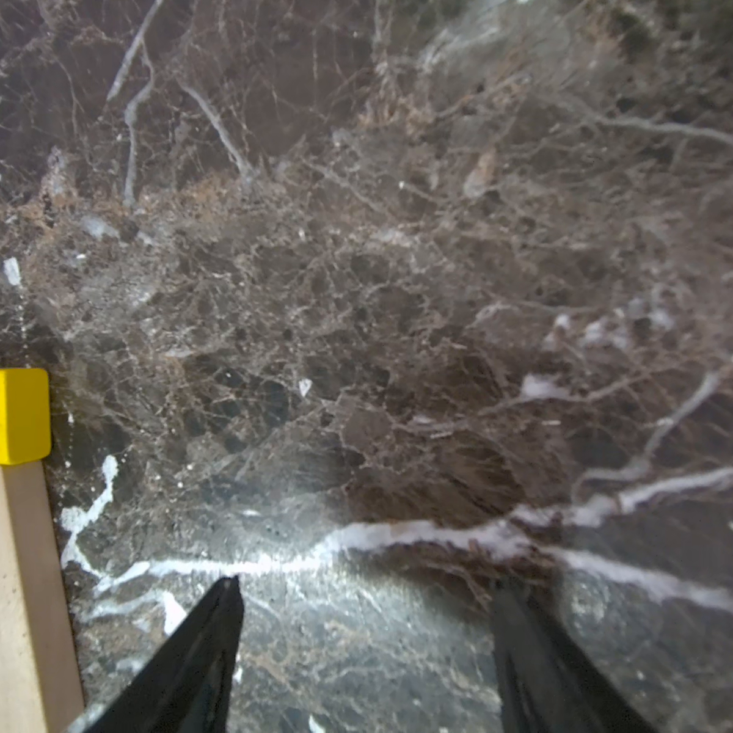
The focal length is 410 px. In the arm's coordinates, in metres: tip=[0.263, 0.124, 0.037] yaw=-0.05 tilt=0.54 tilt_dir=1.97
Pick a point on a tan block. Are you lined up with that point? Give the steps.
Tan block: pixel (7, 590)
Spot straight below the gripper: (389, 554)
Error right in the picture ~ -0.128 m
Error up in the picture ~ -0.020 m
Picture right, in the arm's axes = (cos(yaw), sin(yaw)) = (cos(-0.05), sin(-0.05)) = (0.999, -0.050)
Picture up, in the arm's axes = (-sin(yaw), cos(yaw)) = (0.050, 0.999)
Move = error right * picture right + error up * picture up = -0.128 * (0.999, -0.050) + (-0.020) * (0.050, 0.999) = (-0.129, -0.014) m
Goal = tip + move = (0.263, 0.124) + (-0.129, -0.014) = (0.134, 0.110) m
Length of the move = sqrt((-0.129)**2 + (-0.014)**2) = 0.130 m
Lined up (within 0.02 m)? 0.130 >= 0.02, so no
